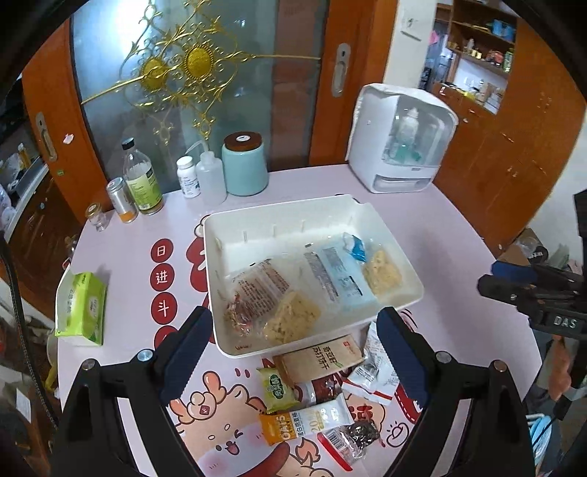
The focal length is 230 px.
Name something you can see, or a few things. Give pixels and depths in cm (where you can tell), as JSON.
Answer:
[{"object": "teal canister", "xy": [245, 165], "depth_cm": 46.3}, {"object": "white bin", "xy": [378, 234], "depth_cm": 40.6}, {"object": "oat bar", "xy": [305, 422], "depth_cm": 24.0}, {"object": "blue packet", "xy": [339, 273], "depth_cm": 38.2}, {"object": "tan biscuit pack", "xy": [323, 358], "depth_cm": 30.0}, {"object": "green tissue pack", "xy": [81, 305]}]

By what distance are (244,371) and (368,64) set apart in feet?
2.377

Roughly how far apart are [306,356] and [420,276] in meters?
0.300

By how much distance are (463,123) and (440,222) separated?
158.1cm

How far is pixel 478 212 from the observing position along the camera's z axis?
1406 mm

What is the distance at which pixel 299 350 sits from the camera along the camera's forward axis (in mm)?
311

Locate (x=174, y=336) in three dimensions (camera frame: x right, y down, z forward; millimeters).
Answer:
(-48, 36, 80)

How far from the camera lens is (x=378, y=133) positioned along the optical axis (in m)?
0.448

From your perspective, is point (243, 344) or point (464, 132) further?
point (464, 132)

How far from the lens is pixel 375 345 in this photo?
284mm

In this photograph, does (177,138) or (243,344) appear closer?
(243,344)

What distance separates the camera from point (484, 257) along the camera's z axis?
47.7 cm

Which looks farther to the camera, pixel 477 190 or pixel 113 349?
pixel 477 190

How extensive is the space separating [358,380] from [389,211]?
1.389ft

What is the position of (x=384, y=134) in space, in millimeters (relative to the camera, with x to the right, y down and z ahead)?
(210, -257, 433)

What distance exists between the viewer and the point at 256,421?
0.827ft

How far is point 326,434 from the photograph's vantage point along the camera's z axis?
0.242 metres

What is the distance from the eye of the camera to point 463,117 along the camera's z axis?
48.51 inches
